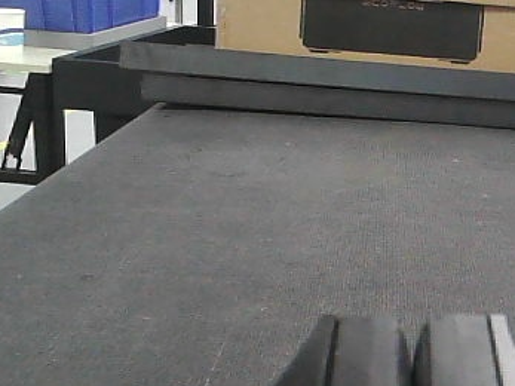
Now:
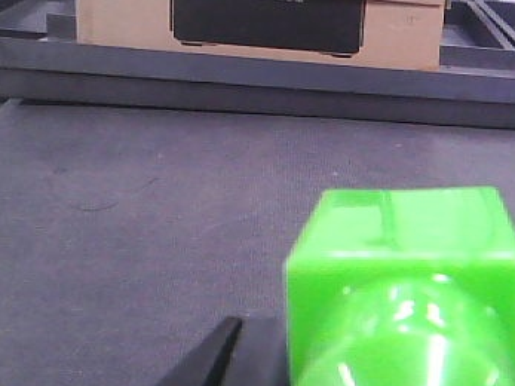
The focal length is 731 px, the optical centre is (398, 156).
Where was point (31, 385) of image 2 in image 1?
[174, 285]
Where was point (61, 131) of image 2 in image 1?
[197, 125]
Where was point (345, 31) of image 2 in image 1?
[463, 38]
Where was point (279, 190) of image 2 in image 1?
[402, 170]
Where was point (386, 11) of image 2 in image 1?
[504, 17]
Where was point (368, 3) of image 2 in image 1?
[486, 9]
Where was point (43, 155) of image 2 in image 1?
[181, 139]
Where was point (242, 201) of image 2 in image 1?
[366, 175]
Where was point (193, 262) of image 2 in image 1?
[322, 213]
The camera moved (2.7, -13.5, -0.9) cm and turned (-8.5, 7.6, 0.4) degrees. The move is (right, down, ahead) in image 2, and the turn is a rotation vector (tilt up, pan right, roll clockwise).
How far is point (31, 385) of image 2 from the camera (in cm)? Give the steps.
In image 1: (174, 285)
Lens distortion: small
Corrected for the turn = (174, 285) rotated by (8.5, -7.6, -0.4) degrees = (68, 181)
Shift in y = 181 - 385 = -204 px
Pixels from centre = 181 - 156 = 25 px
Depth = (focal length × move down - pixels from centre × move ahead) / shift = (731 × (-13.5) - 25 × (-0.9)) / (-204) = (-9868.5 - (-22.5)) / (-204) = -9846 / (-204) = 48.3 cm
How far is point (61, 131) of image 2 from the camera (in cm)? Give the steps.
In image 1: (197, 125)
Lens distortion: small
Corrected for the turn = (197, 125) rotated by (8.5, -7.6, -0.4) degrees = (83, 12)
Shift in y = 12 - 131 = -119 px
Pixels from centre = 12 - 156 = -144 px
Depth = (focal length × move down - pixels from centre × move ahead) / shift = (731 × (-13.5) - (-144) × (-0.9)) / (-119) = (-9868.5 - 129.6) / (-119) = -9998.1 / (-119) = 84.0 cm
